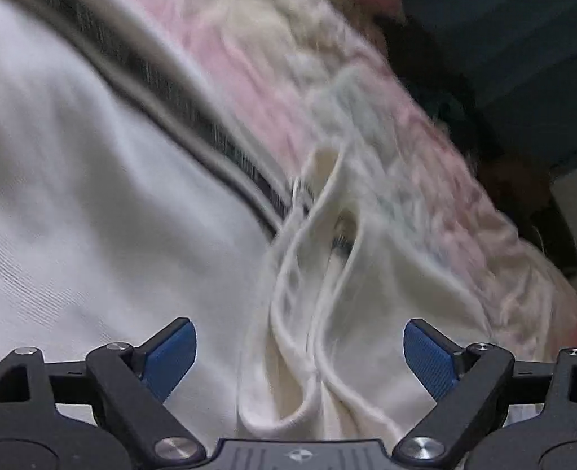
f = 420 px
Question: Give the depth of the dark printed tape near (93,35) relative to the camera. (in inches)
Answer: 7.7 inches

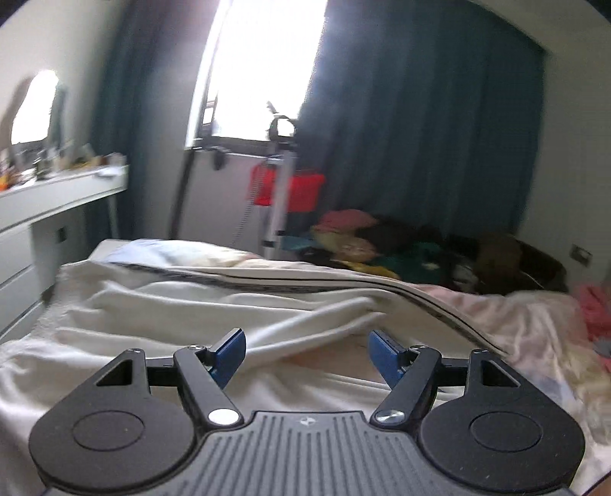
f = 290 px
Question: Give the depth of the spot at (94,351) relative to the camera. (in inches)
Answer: 12.6 inches

